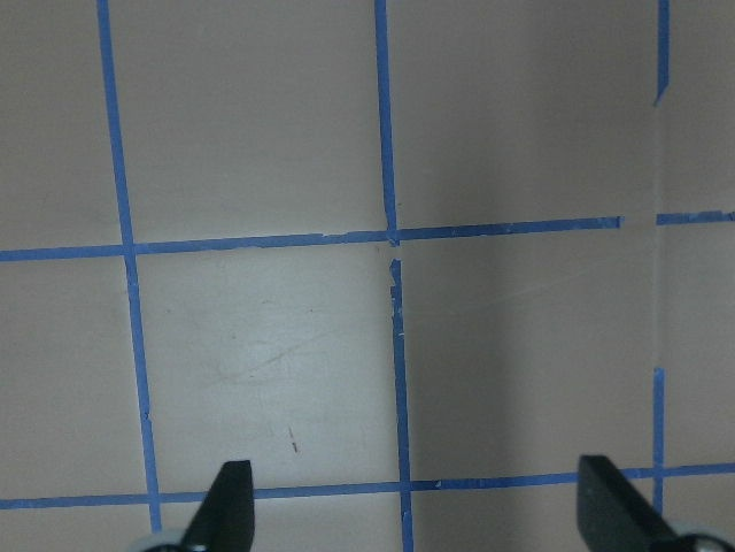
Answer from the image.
Operator: Please determine how far apart the spot at pixel (x=708, y=150) and the spot at pixel (x=296, y=225) are.
a: 117.5cm
b: 210.1cm
c: 65.7cm
d: 36.7cm
Robot: d
Operator: If I'm looking through this camera, how far away is the spot at pixel (x=498, y=277)?
a: 48.0cm
b: 33.1cm
Robot: a
Operator: If you stretched a string from the spot at pixel (x=498, y=277) straight to the spot at pixel (x=564, y=450), how long would it be?
a: 6.6cm
b: 17.5cm
c: 10.7cm
Robot: b
